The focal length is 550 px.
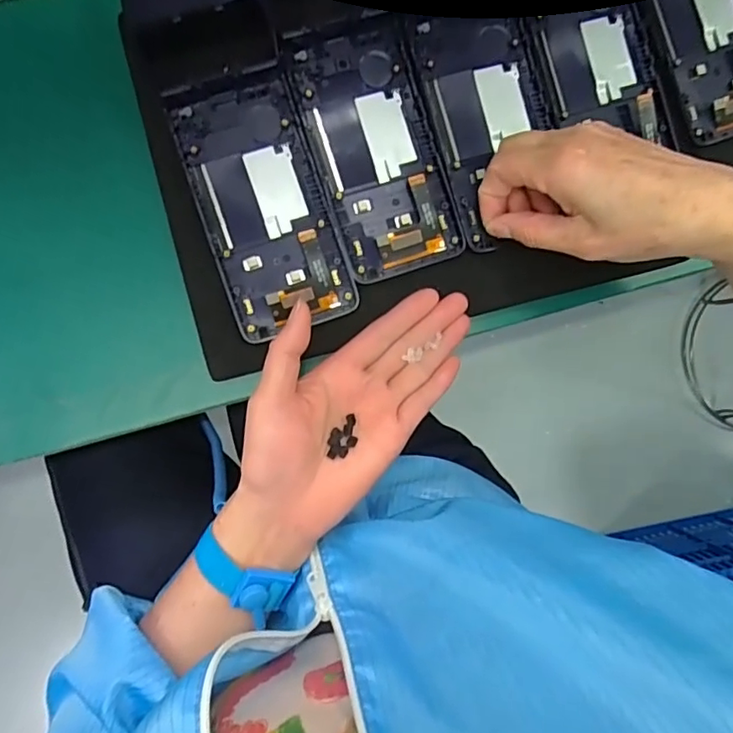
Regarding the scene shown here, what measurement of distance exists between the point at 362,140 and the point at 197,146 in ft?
0.348

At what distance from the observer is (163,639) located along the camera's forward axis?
32.8cm

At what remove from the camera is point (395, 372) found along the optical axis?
0.357 m

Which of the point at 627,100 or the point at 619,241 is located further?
the point at 627,100

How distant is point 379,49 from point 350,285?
154mm

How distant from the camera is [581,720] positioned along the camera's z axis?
0.747 feet

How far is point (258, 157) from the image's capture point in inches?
13.91

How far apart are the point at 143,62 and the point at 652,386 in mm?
1068

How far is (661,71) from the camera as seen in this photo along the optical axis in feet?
1.223

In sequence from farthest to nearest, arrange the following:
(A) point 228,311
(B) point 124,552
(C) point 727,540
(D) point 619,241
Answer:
(C) point 727,540 > (B) point 124,552 > (A) point 228,311 > (D) point 619,241

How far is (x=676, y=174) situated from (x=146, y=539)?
0.548 m

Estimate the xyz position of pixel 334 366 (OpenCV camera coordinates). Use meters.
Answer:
(-0.020, 0.000, 0.346)

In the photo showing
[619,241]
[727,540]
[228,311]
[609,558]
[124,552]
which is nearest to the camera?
[609,558]

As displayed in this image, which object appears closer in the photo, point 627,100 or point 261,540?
point 261,540

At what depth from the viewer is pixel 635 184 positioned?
0.935 ft

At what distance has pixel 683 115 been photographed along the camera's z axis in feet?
1.234

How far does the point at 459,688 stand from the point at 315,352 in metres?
0.204

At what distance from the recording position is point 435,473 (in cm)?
50.0

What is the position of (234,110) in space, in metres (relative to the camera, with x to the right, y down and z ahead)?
(-0.085, -0.165, 0.352)

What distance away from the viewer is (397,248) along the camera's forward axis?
0.363m

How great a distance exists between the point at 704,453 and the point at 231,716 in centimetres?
112.7

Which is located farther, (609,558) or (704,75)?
(704,75)

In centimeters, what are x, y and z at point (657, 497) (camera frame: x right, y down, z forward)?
(60.3, 27.2, 113.0)
